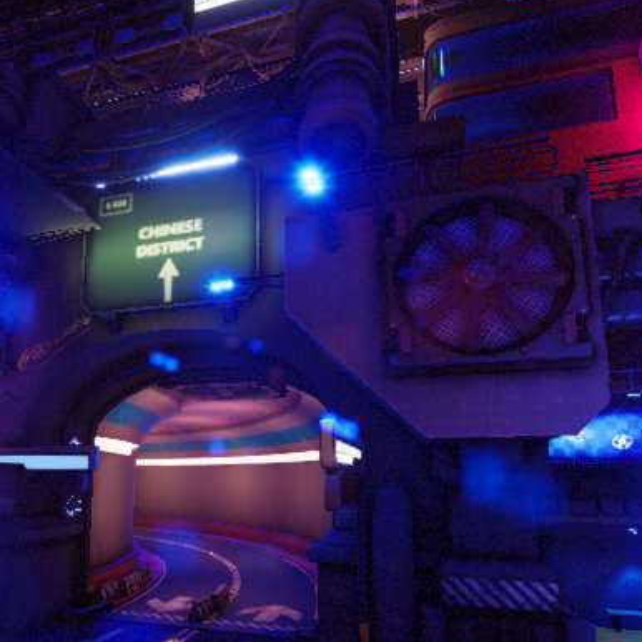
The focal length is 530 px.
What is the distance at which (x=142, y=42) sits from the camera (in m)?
44.7

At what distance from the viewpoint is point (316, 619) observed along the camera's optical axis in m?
22.5

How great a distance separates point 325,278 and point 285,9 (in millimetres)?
34352

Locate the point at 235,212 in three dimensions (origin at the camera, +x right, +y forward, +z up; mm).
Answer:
(-3426, 20842, 4055)

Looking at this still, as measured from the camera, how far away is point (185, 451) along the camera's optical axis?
2354 inches

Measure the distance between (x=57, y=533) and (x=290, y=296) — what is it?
15.9 meters

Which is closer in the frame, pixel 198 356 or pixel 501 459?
pixel 501 459

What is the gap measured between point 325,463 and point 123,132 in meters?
23.9

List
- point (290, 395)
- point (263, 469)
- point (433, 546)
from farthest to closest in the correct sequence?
point (263, 469), point (290, 395), point (433, 546)

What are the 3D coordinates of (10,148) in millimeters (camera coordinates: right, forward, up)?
(-14689, 24347, 8045)

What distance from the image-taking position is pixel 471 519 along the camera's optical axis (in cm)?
1507

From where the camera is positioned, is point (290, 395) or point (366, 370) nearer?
point (366, 370)

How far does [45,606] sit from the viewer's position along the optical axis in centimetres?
2004

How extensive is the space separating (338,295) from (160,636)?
51.5 feet

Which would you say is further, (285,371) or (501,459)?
(285,371)

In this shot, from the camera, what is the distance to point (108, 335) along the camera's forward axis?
2110 cm

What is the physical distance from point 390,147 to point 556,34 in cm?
2525

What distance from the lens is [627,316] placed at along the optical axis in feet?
52.2

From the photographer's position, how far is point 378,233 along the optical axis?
1467 centimetres

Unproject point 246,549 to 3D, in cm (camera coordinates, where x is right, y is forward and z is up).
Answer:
(-662, 4463, -2040)

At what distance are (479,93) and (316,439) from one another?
25879 millimetres

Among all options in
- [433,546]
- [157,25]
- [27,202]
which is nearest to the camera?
[433,546]

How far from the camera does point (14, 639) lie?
58.6 ft
